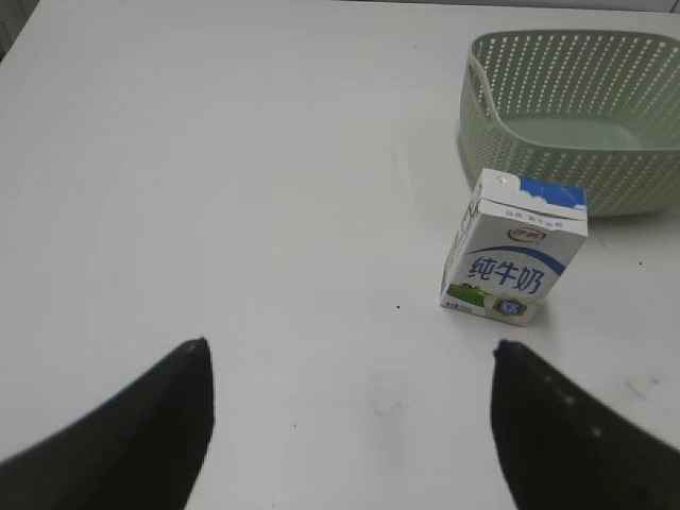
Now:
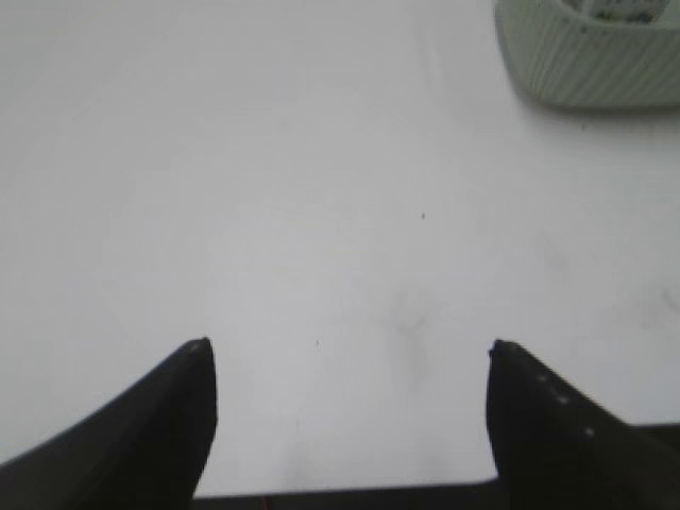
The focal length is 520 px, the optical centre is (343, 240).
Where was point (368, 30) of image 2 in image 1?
[349, 149]
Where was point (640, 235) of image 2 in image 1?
[598, 328]
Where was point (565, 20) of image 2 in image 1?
[514, 142]
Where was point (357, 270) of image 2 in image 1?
[337, 355]
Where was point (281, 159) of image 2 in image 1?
[269, 254]
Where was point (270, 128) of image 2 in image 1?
[260, 226]
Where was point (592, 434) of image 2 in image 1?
on the gripper
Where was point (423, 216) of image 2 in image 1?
[399, 306]
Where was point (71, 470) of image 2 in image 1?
on the gripper
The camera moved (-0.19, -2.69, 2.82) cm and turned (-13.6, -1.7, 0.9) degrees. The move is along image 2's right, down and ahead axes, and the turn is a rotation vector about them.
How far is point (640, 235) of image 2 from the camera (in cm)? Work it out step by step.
Match in image 1: (598, 328)
Lens distortion: small
Corrected for the turn = (598, 328) rotated by (13.6, 1.7, -0.9) degrees = (615, 200)
Parallax in y = 200 - 235 = -35 px
Pixels from centre = 200 - 240 = -40 px
Depth = (focal length · move down - pixels from centre · move ahead) / parallax = (520 · (-2.69) - (-40) · 2.82) / (-35) = (-1398.8 - (-112.8)) / (-35) = -1286 / (-35) = 36.7 cm
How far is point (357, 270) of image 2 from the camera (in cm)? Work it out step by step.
Match in image 1: (337, 355)
Lens distortion: small
Corrected for the turn = (337, 355) rotated by (13.6, 1.7, -0.9) degrees = (353, 230)
Parallax in y = 230 - 270 = -40 px
Pixels from centre = 230 - 240 = -10 px
Depth = (focal length · move down - pixels from centre · move ahead) / parallax = (520 · (-2.69) - (-10) · 2.82) / (-40) = (-1398.8 - (-28.2)) / (-40) = -1370.6 / (-40) = 34.3 cm
